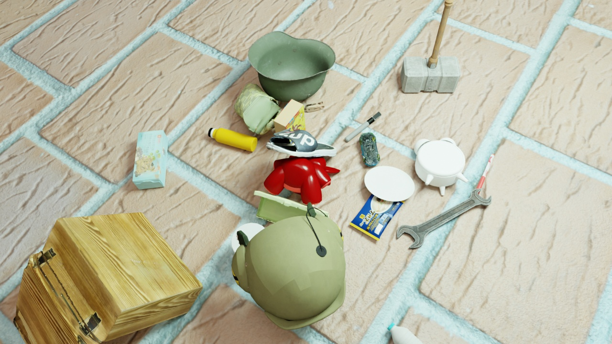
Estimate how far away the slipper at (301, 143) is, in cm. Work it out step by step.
Edge pixels: (266, 145), (336, 149)
Real size across the line of sight ≈ 18.5 cm
Apparent size = √((336 - 266)² + (149 - 145)²) = 70 px
Focal length ≈ 440 px
Distance = focal length · real size / apparent size = 440 · 18.5 / 70 = 116.3 cm
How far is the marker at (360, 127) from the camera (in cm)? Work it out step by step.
Edge pixels: (344, 141), (380, 113)
Real size across the line of sight ≈ 13.5 cm
Apparent size = √((380 - 344)² + (141 - 113)²) = 46 px
Distance = focal length · real size / apparent size = 440 · 13.5 / 46 = 129.1 cm
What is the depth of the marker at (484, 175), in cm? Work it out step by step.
Edge pixels: (494, 154), (478, 189)
Real size across the line of sight ≈ 10.6 cm
Apparent size = √((494 - 478)² + (189 - 154)²) = 38 px
Distance = focal length · real size / apparent size = 440 · 10.6 / 38 = 122.7 cm
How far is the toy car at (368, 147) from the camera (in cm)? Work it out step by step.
Edge pixels: (365, 132), (373, 166)
Real size across the line of sight ≈ 9.9 cm
Apparent size = √((373 - 365)² + (166 - 132)²) = 35 px
Distance = focal length · real size / apparent size = 440 · 9.9 / 35 = 124.5 cm
